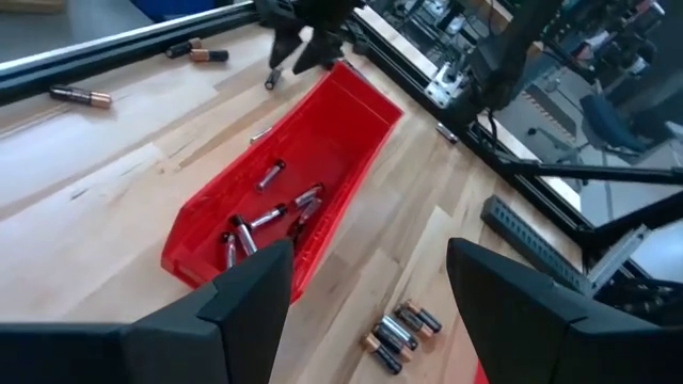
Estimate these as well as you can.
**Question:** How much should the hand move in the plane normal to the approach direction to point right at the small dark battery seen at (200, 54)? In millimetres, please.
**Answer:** 196 mm left / 74 mm up

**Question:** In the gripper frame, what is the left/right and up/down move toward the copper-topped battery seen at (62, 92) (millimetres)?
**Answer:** 283 mm left / 36 mm up

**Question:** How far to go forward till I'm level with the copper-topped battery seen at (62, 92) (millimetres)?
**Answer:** 247 mm

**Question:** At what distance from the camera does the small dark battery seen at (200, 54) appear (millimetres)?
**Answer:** 441 mm

